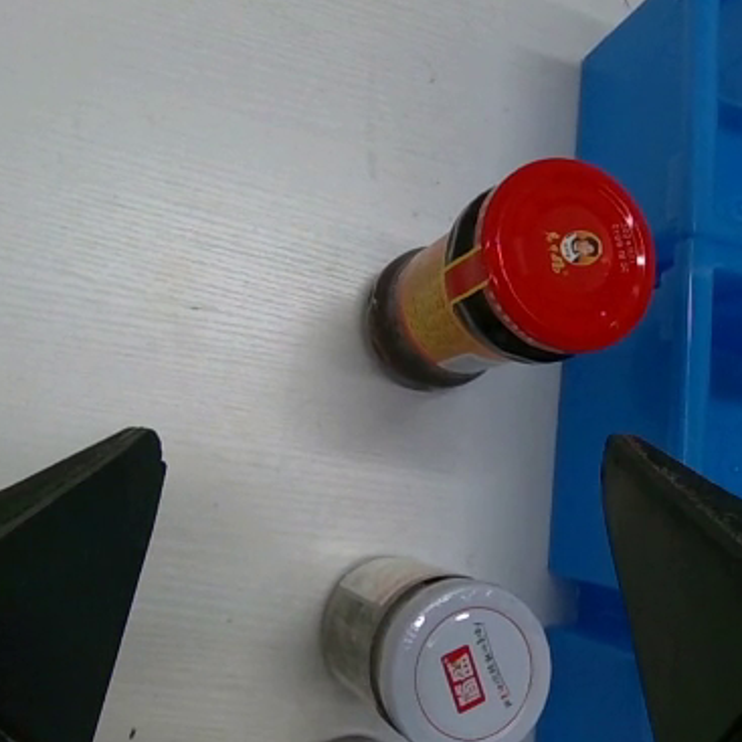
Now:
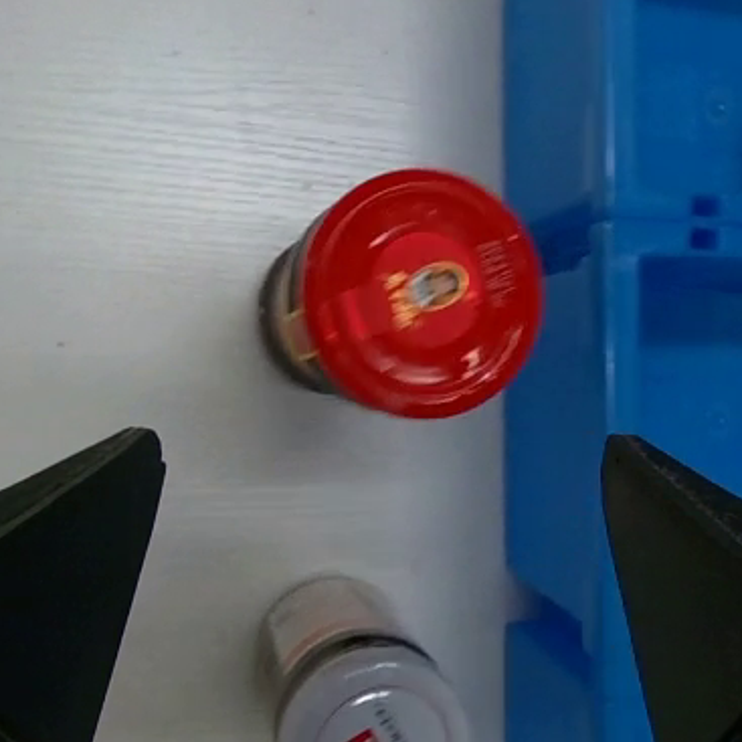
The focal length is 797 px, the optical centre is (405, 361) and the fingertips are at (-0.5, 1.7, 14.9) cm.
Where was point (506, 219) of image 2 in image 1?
[632, 209]
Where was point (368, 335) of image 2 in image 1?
[530, 275]
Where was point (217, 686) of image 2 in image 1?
[283, 649]
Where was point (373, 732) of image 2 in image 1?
[469, 649]
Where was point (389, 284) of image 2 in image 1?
[548, 238]
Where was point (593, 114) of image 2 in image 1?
[680, 160]
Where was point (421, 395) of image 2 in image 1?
[564, 328]
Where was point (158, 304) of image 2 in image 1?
[281, 288]
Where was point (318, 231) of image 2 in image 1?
[496, 190]
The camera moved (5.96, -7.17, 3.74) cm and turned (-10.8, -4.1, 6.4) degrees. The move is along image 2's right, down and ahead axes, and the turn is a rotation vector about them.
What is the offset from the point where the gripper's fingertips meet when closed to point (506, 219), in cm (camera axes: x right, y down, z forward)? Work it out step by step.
Same point in image 1: (632, 209)
Lens distortion: small
With the camera's turn undone = (632, 209) rotated by (10.8, 4.1, -6.4) degrees = (682, 9)
Parallax in y = 9 - 219 = -210 px
Pixels from centre = 9 - 361 = -352 px
Depth = (focal length * move down - pixels from centre * move ahead) / parallax = (797 * (-7.17) - (-352) * 3.74) / (-210) = (-5714.49 - (-1316.48)) / (-210) = -4398.01 / (-210) = 20.9 cm
Right of the camera = (x - centre x) * depth / focal length = (506 - 405) * 20.9 / 797 = 2.6 cm
Down from the camera = (y - centre y) * depth / focal length = (219 - 361) * 20.9 / 797 = -3.7 cm
From the fingertips = (right, down, depth) - fingertips = (2.6, -3.7, 20.9) - (-0.5, 1.7, 14.9) = (3.1, -5.4, 6.0) cm
Between the fingers? no
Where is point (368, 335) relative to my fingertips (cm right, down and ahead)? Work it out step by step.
Same point in image 1: (530, 275)
Lens distortion: small
With the camera's turn undone = (530, 275) rotated by (10.8, 4.1, -6.4) degrees = (576, 98)
Parallax in y = 98 - 335 = -237 px
Pixels from centre = 98 - 361 = -263 px
Depth = (focal length * move down - pixels from centre * move ahead) / parallax = (797 * (-7.17) - (-263) * 3.74) / (-237) = (-5714.49 - (-983.62)) / (-237) = -4730.87 / (-237) = 20.0 cm
Right of the camera = (x - centre x) * depth / focal length = (368 - 405) * 20.0 / 797 = -0.9 cm
Down from the camera = (y - centre y) * depth / focal length = (335 - 361) * 20.0 / 797 = -0.7 cm
From the fingertips = (right, down, depth) - fingertips = (-0.9, -0.7, 20.0) - (-0.5, 1.7, 14.9) = (-0.4, -2.4, 5.1) cm
Between the fingers? no
